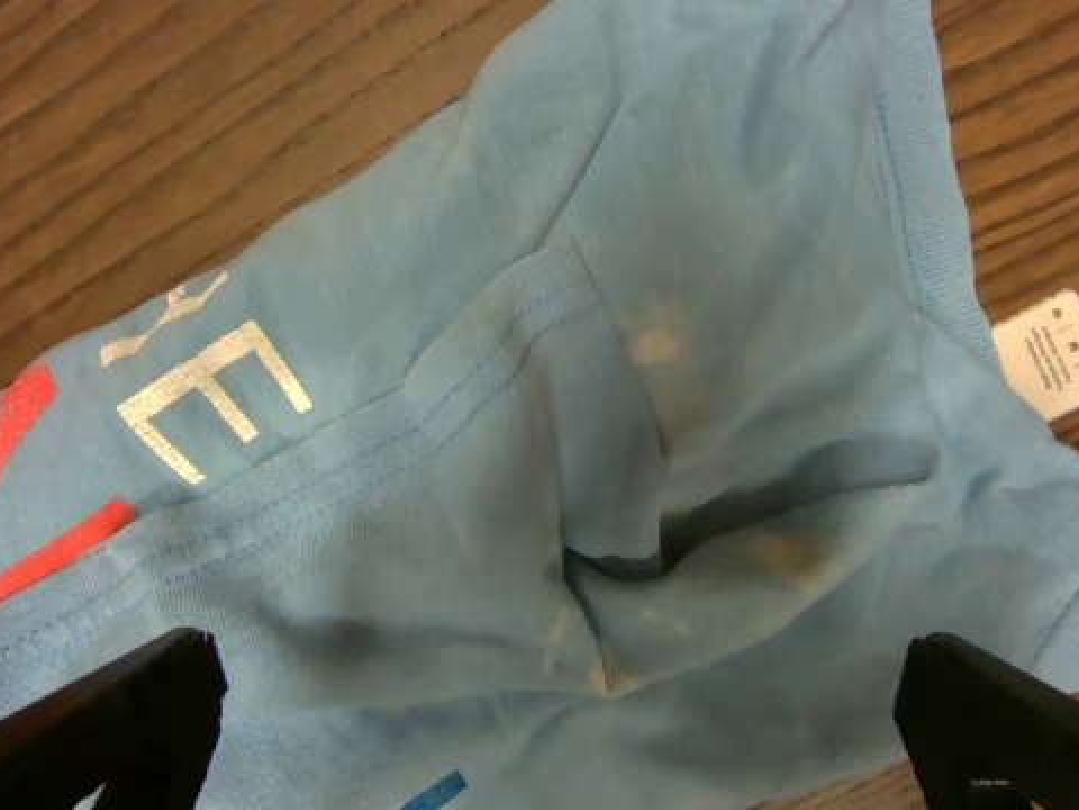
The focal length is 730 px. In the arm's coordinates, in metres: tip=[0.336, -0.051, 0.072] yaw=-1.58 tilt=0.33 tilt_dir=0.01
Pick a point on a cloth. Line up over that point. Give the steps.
Cloth: pixel (563, 457)
Spot straight below the gripper: (562, 537)
Offset right in the picture ~ 0.000 m
Offset up in the picture ~ 0.016 m
Picture right, in the arm's axes = (cos(yaw), sin(yaw)) = (cos(-1.58), sin(-1.58)) = (-0.009, -1.000)
Picture up, in the arm's axes = (-sin(yaw), cos(yaw)) = (1.000, -0.009)
Move = offset right * picture right + offset up * picture up = 0.000 * (-0.009, -1.000) + 0.016 * (1.000, -0.009) = (0.016, 0.000) m
Target = tip + move = (0.336, -0.051) + (0.016, 0.000) = (0.352, -0.051) m
Distance to move = sqrt(0.016**2 + 0.000**2) = 0.016 m
Lined up before moving (within 0.02 m)? 0.016 < 0.02, so yes
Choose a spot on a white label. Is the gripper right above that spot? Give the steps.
White label: pixel (1048, 340)
Spot straight below the gripper: (562, 537)
Offset right in the picture ~ 0.114 m
Offset up in the picture ~ 0.042 m
Picture right, in the arm's axes = (cos(yaw), sin(yaw)) = (cos(-1.58), sin(-1.58)) = (-0.009, -1.000)
Picture up, in the arm's axes = (-sin(yaw), cos(yaw)) = (1.000, -0.009)
Move = offset right * picture right + offset up * picture up = 0.114 * (-0.009, -1.000) + 0.042 * (1.000, -0.009) = (0.041, -0.114) m
Target = tip + move = (0.336, -0.051) + (0.041, -0.114) = (0.377, -0.165) m
Distance to move = sqrt(0.041**2 + (-0.114)**2) = 0.121 m
Lined up (within 0.02 m)? 0.121 >= 0.02, so no
